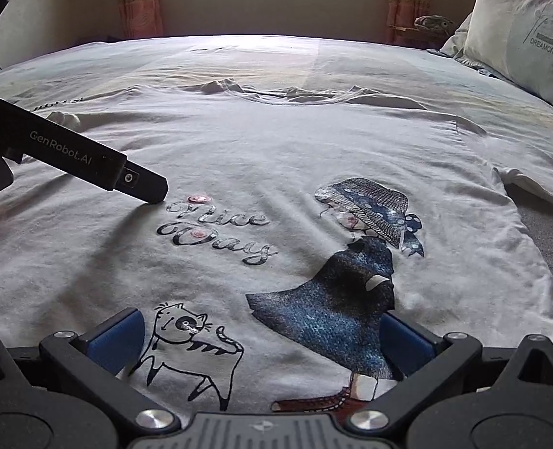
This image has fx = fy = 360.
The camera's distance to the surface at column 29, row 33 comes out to 1.7 m.
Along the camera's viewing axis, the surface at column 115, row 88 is 0.5 m out.
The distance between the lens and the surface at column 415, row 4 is 2.0 m.
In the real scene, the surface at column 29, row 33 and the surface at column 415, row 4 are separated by 2.5 m, point to point.
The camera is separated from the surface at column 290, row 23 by 2.3 m.
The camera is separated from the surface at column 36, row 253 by 0.2 m.
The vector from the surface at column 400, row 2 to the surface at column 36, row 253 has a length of 2.5 m.
